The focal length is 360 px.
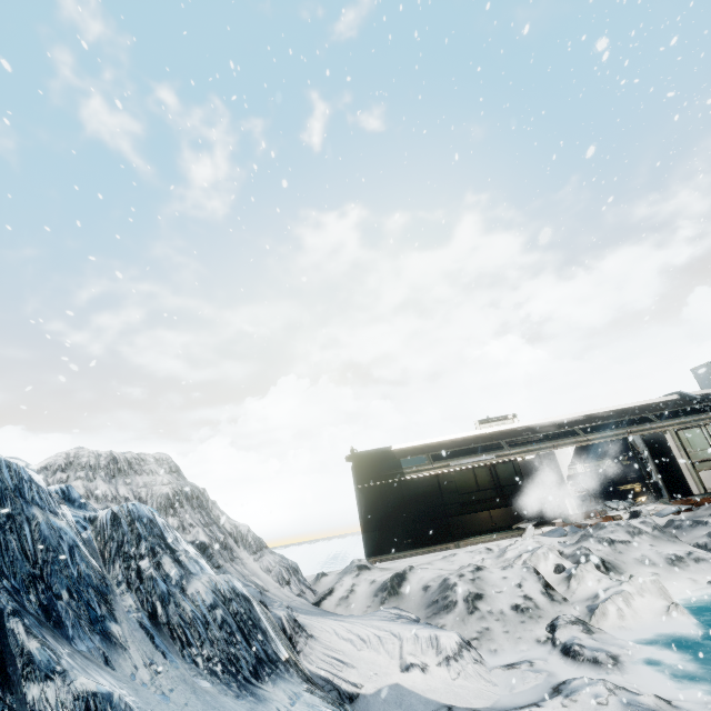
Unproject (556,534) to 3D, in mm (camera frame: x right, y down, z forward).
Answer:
(7337, 6565, 13008)

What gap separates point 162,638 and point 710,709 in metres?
7.19

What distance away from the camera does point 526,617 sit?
7867mm

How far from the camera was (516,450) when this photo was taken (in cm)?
1627

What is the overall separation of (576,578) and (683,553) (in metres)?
3.33

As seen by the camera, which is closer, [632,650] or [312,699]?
[312,699]

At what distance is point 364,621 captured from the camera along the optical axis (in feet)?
25.3

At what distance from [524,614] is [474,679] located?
8.18ft

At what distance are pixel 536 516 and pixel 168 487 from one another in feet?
46.2

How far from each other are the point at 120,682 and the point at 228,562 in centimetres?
576

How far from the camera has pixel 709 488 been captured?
14797mm

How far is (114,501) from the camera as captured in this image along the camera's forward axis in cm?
898

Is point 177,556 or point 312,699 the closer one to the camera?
point 312,699

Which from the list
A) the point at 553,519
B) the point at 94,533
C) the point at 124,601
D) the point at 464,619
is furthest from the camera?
the point at 553,519

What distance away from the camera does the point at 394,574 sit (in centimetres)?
1033

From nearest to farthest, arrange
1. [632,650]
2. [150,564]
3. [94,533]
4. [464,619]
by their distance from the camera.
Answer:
[150,564] < [94,533] < [632,650] < [464,619]

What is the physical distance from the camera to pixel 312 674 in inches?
230

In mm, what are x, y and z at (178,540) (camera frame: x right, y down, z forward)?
(-3137, 3274, 6293)

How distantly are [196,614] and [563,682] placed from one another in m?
5.66

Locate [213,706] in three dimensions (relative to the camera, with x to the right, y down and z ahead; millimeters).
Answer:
(-1531, 3790, 3844)

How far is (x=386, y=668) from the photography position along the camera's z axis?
636cm

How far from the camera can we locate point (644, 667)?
235 inches

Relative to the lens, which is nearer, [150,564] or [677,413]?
[150,564]
